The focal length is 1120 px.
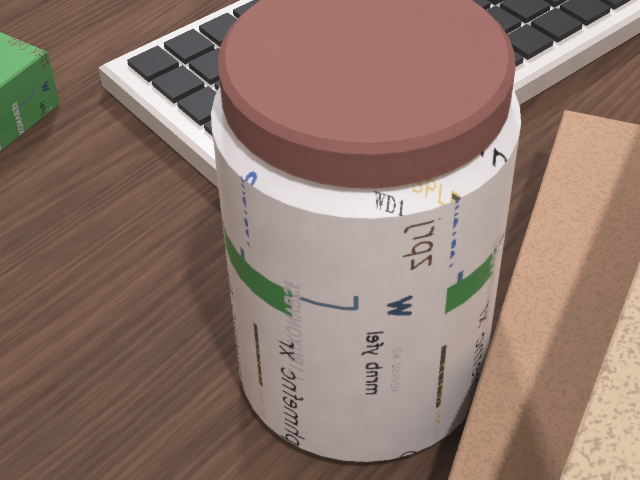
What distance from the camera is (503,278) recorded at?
1.361 ft

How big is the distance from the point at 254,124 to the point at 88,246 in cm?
17.5

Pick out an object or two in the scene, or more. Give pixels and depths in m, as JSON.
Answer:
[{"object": "jar", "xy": [364, 214], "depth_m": 0.276}]

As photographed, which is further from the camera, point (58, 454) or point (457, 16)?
point (58, 454)

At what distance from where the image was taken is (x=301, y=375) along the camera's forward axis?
0.33 m

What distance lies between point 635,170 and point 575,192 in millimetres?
26

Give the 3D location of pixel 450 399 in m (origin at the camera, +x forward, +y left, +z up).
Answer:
(0.346, -0.040, -0.049)

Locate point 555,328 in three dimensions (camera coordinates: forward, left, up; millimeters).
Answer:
(351, -74, -28)

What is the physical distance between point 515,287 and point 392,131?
0.373 ft

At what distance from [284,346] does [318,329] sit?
0.02 meters

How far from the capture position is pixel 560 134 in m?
0.42

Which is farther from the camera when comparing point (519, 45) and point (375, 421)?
point (519, 45)

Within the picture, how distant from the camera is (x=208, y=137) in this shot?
452mm

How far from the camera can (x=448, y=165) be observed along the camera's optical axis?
275 millimetres

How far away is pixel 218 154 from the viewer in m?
0.30

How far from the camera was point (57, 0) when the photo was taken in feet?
1.79

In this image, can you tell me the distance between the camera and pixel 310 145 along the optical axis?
0.878ft
